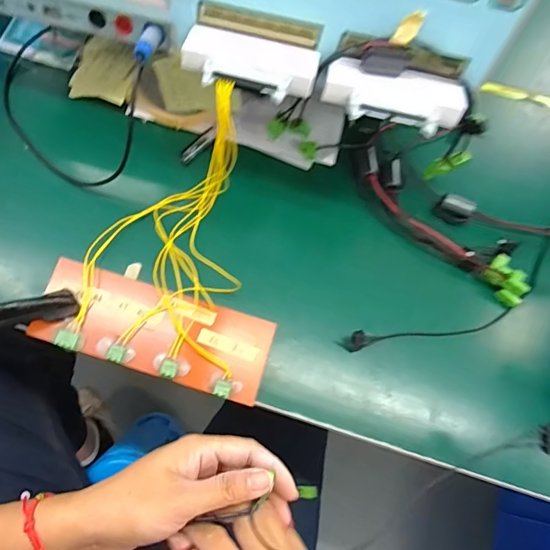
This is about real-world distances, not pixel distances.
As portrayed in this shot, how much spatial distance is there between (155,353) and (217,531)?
0.462 feet

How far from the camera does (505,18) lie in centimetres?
32.0

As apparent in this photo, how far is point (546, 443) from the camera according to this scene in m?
0.314

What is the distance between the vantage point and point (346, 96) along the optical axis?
1.087 ft

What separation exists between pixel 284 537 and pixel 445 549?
877 millimetres

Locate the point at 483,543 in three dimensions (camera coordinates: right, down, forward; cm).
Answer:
(46.6, 61.1, 102.1)

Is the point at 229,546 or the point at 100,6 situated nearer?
the point at 229,546

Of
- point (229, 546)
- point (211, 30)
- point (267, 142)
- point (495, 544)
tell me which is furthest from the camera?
point (495, 544)

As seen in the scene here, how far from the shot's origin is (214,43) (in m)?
0.333

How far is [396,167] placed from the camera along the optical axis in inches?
17.58

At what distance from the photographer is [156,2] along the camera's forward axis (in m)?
0.334

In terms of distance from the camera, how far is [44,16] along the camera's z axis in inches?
13.86

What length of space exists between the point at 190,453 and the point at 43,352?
392mm

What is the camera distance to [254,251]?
0.453 meters

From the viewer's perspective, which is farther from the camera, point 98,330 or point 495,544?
point 495,544

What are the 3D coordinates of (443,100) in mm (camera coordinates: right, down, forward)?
(115, -120, 334)

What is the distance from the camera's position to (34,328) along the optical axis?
350mm

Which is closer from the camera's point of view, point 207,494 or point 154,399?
point 207,494

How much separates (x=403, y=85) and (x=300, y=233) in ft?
0.528

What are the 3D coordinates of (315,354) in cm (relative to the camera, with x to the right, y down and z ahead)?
(3.3, 7.0, 38.7)

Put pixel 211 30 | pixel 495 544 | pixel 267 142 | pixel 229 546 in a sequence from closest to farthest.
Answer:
1. pixel 229 546
2. pixel 211 30
3. pixel 267 142
4. pixel 495 544

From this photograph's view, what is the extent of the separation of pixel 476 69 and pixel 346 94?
93 millimetres

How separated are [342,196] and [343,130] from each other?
0.235 ft
